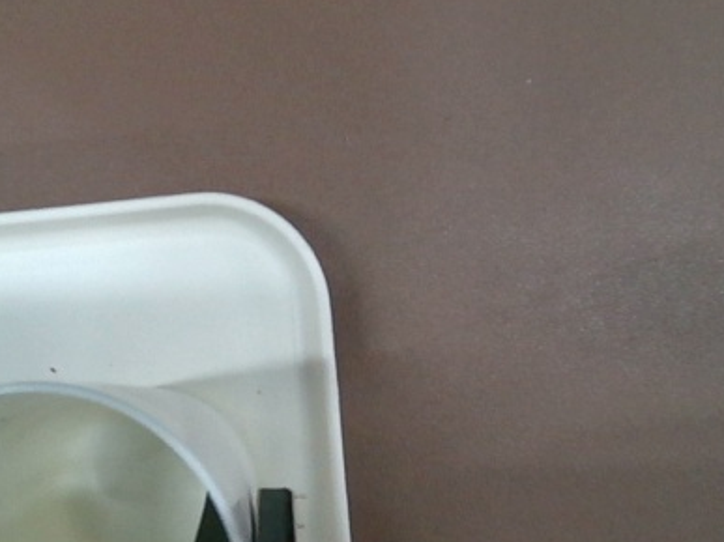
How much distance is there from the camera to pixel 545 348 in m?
0.207

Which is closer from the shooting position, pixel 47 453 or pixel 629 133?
pixel 47 453

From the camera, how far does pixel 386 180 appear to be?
20.8 cm

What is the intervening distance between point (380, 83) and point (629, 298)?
92 mm

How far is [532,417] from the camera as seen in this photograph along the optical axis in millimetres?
206

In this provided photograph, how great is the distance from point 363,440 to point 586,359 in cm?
6.6

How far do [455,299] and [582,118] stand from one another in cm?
6.3

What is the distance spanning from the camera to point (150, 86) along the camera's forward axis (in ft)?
0.677

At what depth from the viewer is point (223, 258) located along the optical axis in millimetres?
200

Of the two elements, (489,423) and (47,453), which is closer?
(47,453)

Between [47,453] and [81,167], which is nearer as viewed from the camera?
[47,453]

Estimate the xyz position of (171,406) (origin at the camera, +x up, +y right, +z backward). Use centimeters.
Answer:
(-3.1, -4.3, -16.1)

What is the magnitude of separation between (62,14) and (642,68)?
16.9 centimetres

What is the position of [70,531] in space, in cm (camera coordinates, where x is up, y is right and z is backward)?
(-7.0, -7.8, -18.8)

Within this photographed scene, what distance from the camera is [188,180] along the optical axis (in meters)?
0.206

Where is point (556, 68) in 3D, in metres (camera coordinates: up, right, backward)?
(0.058, 0.055, -0.210)

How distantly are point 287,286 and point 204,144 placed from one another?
0.048 m

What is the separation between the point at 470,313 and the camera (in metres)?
0.207

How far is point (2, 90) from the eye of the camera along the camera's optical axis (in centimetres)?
20.5

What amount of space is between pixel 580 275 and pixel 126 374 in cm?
13.0

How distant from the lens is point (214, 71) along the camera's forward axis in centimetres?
20.7
